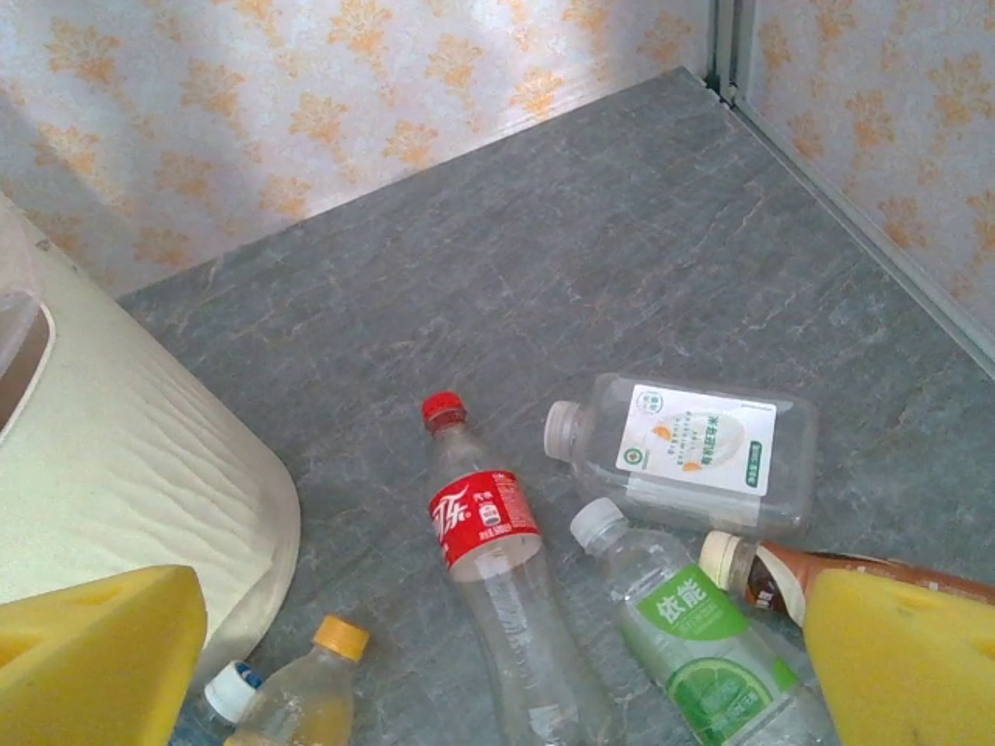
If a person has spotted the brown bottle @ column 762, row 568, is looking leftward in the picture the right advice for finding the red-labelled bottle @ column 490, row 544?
yes

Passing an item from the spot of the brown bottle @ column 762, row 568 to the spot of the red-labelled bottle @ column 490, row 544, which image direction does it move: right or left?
left

